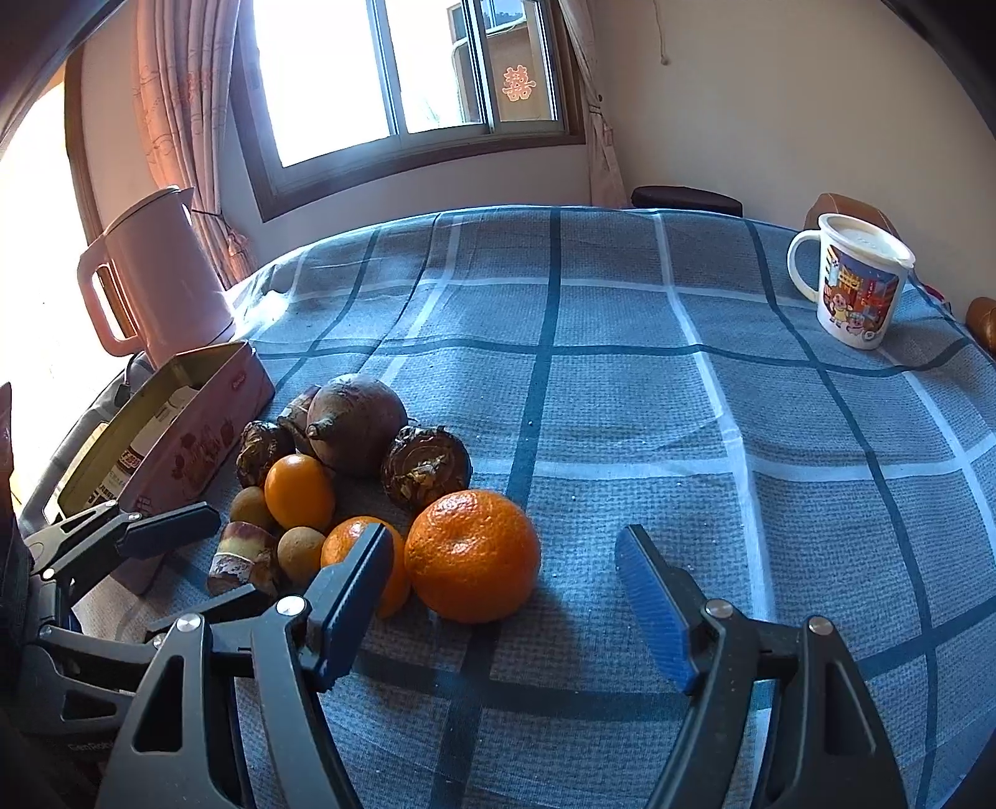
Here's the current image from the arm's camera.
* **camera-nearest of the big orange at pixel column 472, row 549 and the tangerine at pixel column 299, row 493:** The big orange.
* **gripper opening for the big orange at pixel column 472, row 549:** 0.044 metres.
